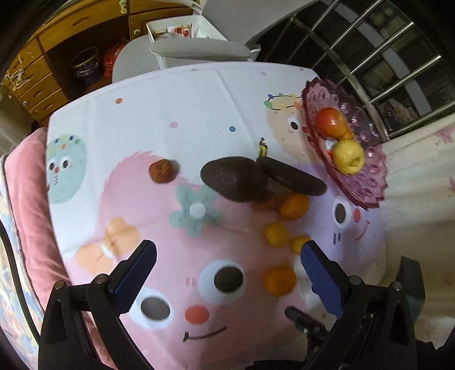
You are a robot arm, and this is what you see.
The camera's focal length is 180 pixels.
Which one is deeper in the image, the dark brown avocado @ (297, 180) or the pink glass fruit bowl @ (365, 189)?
the pink glass fruit bowl
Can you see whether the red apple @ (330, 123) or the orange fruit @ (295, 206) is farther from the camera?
the red apple
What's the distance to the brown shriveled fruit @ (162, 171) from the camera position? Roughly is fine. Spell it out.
two hundred millimetres
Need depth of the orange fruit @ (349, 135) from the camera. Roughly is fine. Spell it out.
two hundred ninety-four millimetres
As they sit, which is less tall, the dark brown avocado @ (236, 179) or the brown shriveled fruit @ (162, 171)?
the brown shriveled fruit
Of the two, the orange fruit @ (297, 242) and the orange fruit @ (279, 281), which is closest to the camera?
the orange fruit @ (279, 281)
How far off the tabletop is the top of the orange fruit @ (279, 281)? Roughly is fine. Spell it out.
thirty-eight millimetres
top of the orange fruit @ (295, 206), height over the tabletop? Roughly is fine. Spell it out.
forty-one millimetres
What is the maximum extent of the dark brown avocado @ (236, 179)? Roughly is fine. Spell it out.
eighty-one millimetres
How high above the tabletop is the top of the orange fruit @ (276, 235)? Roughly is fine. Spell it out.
twenty-six millimetres
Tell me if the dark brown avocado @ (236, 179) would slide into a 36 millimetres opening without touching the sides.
nope
